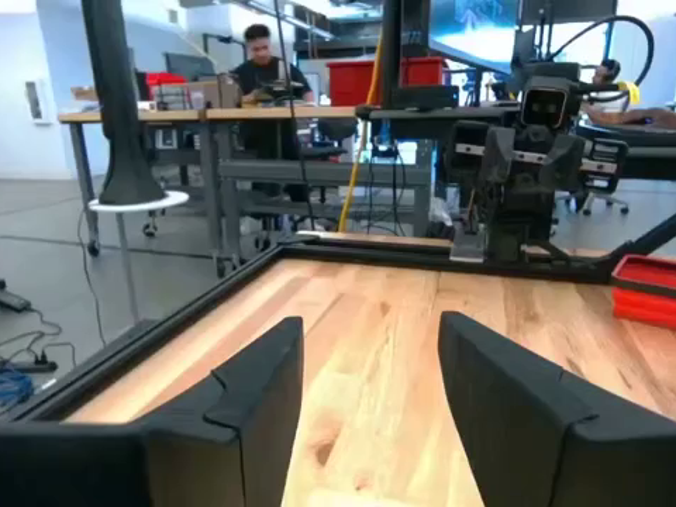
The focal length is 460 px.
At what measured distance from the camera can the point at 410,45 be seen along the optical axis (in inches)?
42.87

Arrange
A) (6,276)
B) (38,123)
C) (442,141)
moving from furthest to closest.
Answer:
(38,123) > (6,276) > (442,141)

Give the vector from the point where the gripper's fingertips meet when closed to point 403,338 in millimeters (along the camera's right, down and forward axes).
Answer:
(64, 75, 400)

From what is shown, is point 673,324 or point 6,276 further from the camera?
point 6,276

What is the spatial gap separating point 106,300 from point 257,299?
2.167 m

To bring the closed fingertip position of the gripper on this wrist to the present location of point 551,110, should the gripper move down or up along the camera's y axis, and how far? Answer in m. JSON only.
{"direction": "up", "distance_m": 0.180}

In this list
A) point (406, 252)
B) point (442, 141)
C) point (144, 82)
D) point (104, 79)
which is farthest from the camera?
point (144, 82)

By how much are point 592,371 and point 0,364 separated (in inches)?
85.58

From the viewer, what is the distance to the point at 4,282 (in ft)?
8.112

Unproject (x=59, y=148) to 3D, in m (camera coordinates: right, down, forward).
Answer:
(-3.388, -1.277, 5.490)

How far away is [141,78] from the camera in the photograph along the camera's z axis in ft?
10.495

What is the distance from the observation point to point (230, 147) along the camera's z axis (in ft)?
8.825

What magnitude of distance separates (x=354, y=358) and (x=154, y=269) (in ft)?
9.046

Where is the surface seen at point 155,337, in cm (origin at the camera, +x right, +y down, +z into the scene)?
(-19.8, 9.1, 49.0)

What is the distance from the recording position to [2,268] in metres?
2.945

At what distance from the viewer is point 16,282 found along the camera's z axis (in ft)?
8.847

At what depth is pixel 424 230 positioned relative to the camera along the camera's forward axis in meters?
2.314

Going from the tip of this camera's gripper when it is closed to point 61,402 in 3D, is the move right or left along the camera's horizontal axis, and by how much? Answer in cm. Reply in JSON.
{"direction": "left", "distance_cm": 24.0}

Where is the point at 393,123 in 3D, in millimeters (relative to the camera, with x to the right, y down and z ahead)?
(130, -304, 1071)

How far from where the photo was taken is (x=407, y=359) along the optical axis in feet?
1.528

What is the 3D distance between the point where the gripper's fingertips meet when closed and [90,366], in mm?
403

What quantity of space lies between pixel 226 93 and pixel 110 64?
3.473 ft

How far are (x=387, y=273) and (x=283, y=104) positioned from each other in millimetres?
2088

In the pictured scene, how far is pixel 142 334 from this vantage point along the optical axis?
0.486 metres

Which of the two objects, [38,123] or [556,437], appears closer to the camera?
[556,437]

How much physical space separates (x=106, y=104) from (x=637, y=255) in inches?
71.07

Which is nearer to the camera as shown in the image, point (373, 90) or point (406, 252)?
point (406, 252)
